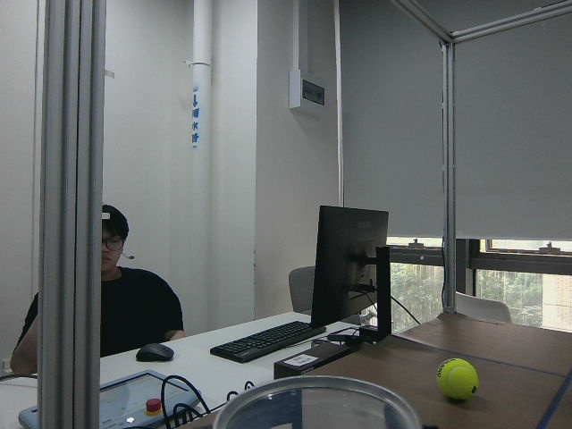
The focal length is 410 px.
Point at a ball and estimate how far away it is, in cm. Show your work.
Pixel: (458, 379)
Opposite edges: (446, 395), (468, 362)
Span in pixels = √((468 - 446)² + (395 - 362)²) = 40 px
Physical span ≈ 6.7 cm
Distance = focal length × physical span / span in pixels = 410 × 6.7 / 40 = 68.7 cm
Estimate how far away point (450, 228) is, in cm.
136.3
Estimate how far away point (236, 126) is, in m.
2.65
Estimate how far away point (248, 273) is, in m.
2.53
